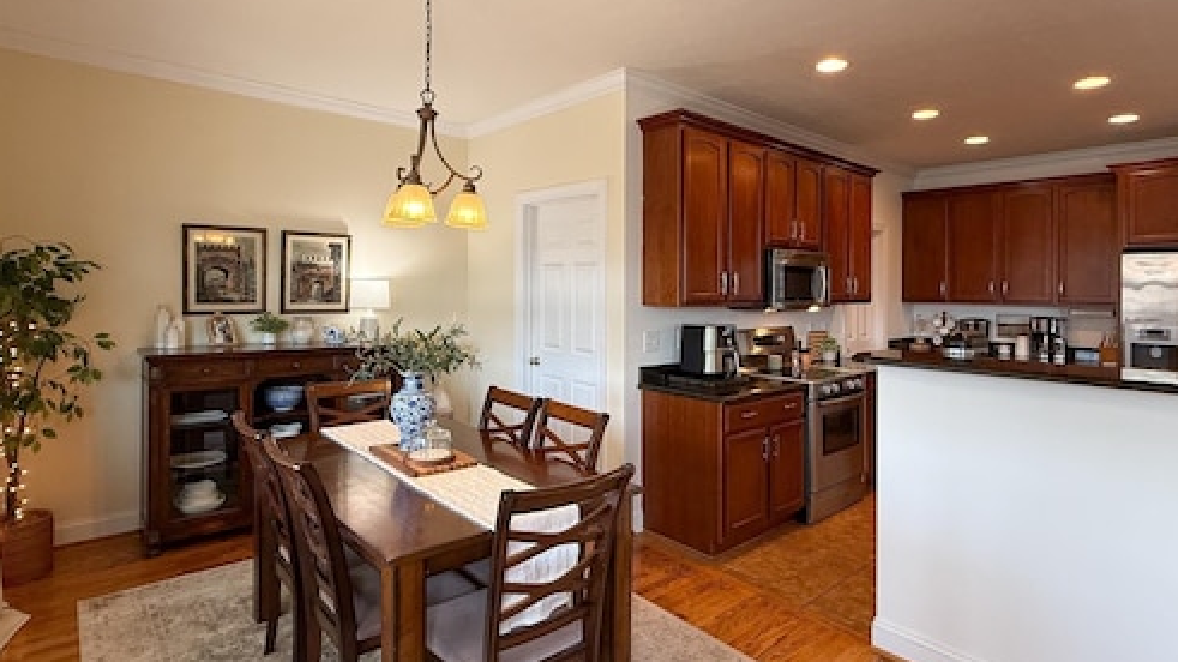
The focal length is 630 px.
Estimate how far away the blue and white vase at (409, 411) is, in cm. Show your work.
Endpoints: (404, 375), (422, 447)
Real span ≈ 29.0 cm
Apparent span = √((422 − 404)² + (447 − 375)²) = 74 px
Distance = focal length × real span / apparent span = 630 × 29.0 / 74 = 246.9 cm
